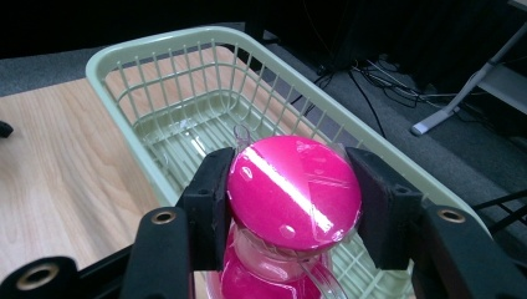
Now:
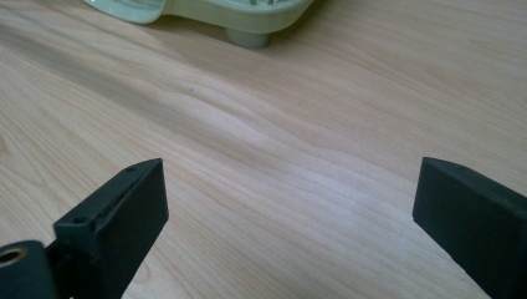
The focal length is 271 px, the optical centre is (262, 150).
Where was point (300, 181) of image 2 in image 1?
out of view
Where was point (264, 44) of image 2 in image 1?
out of view
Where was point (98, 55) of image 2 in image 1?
out of view
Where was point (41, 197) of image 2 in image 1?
out of view
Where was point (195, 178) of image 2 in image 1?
out of view
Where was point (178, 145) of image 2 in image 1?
out of view
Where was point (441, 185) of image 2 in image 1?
on the gripper
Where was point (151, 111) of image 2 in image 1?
out of view
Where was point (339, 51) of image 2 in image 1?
out of view
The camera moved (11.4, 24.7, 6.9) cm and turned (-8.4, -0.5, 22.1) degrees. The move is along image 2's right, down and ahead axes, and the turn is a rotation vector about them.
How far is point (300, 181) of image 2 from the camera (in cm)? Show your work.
Match in image 1: out of view, so can't triangulate
Estimated depth: about 17.2 cm
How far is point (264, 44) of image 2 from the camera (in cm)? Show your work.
Match in image 1: out of view, so can't triangulate
Estimated depth: about 24.1 cm
